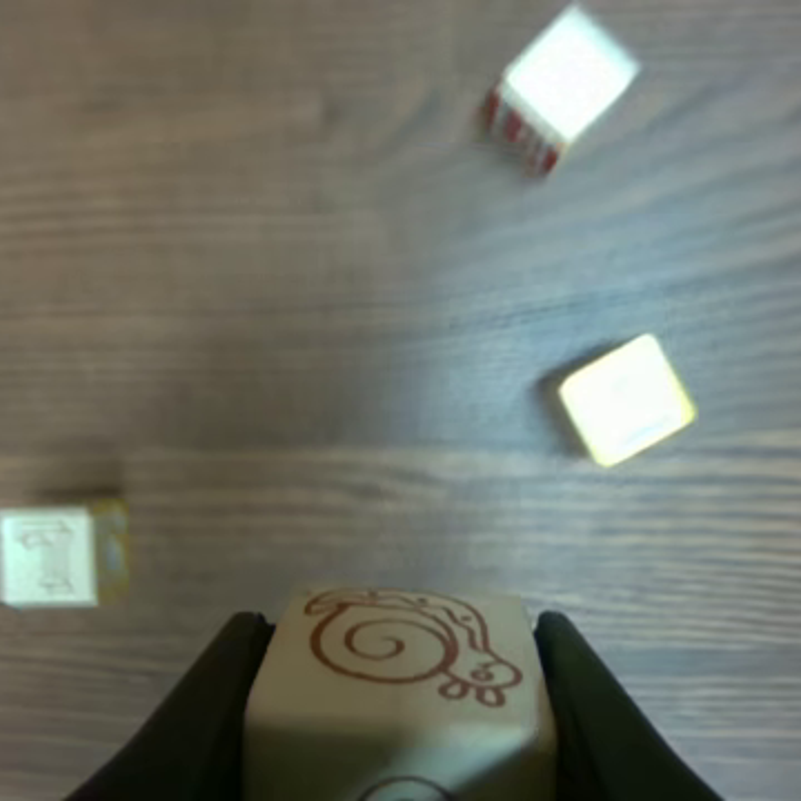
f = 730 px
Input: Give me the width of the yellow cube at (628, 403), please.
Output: About 3.3 cm
